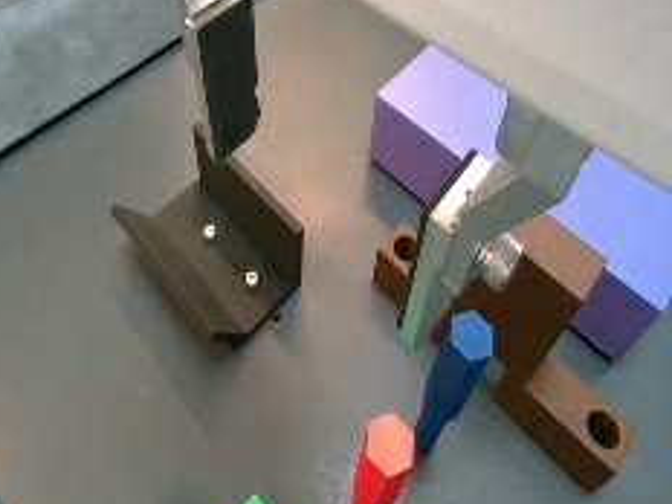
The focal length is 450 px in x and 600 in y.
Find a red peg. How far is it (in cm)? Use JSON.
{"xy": [386, 453], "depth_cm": 19.3}
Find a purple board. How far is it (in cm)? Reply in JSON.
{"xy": [435, 111], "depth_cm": 36.1}
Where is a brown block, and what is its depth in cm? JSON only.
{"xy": [566, 415], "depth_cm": 27.6}
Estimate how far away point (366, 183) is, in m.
0.40
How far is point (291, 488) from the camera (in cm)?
28.7
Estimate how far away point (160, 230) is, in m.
0.37
